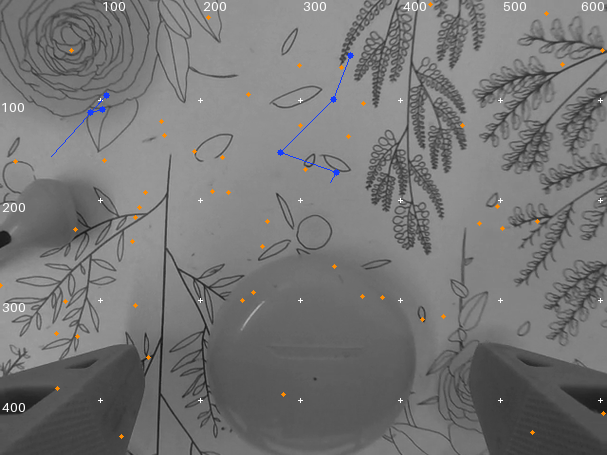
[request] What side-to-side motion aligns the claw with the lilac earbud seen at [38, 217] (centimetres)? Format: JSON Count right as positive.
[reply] {"right_cm": -6.2}
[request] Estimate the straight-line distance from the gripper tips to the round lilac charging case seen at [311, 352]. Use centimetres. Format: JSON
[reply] {"result_cm": 1.2}
